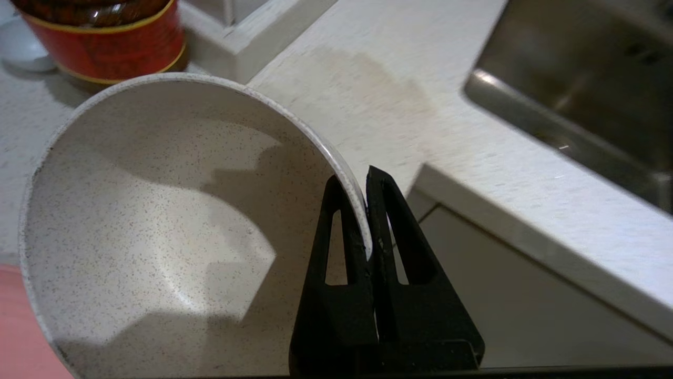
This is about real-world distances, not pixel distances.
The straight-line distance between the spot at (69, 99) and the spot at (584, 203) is 45 centimetres.
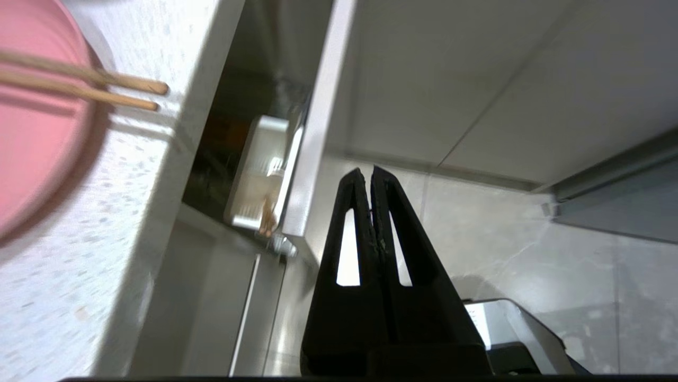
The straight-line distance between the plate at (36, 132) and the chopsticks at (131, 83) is 7 centimetres.
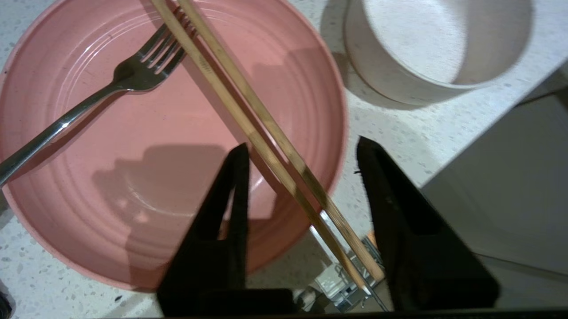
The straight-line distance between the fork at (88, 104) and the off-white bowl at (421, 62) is 24 centimetres.
